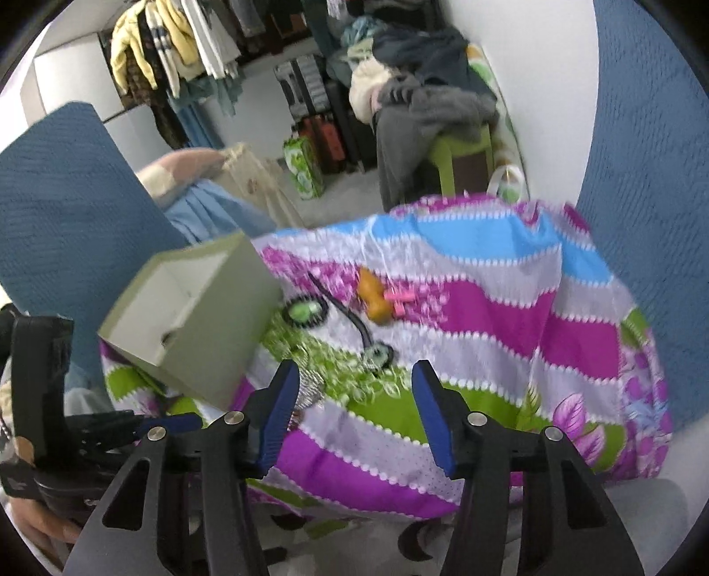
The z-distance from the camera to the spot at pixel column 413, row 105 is 56.6 cm.
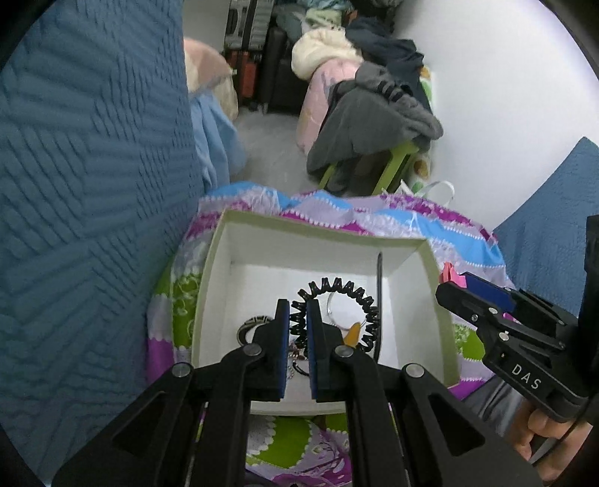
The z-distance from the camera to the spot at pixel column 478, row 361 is 28.5 cm.
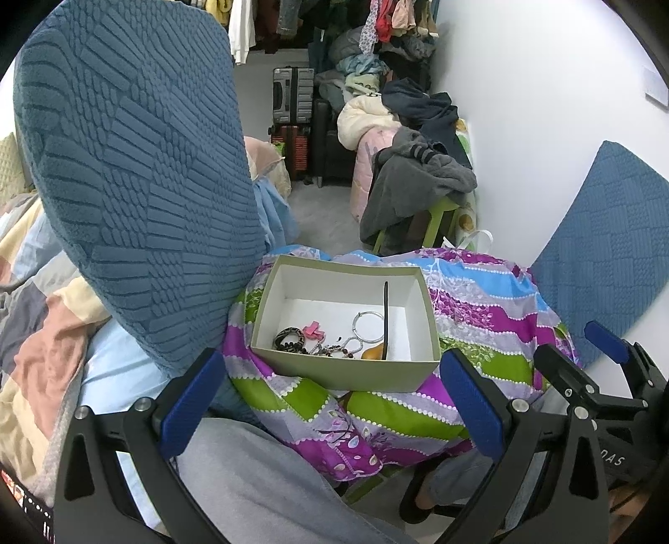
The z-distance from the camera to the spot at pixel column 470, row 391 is 7.5 cm.
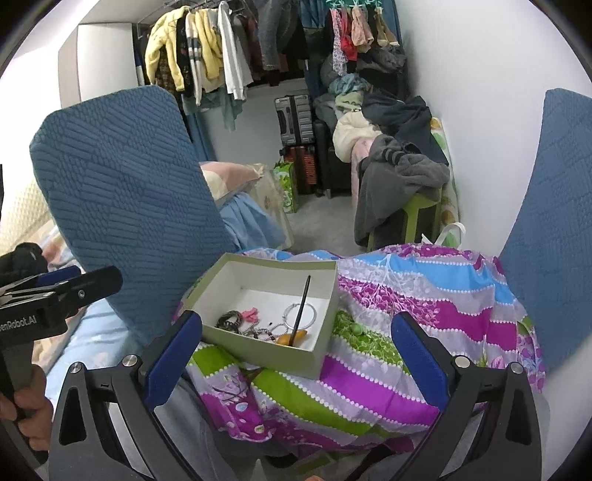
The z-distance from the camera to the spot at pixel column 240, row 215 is 67.9 cm.
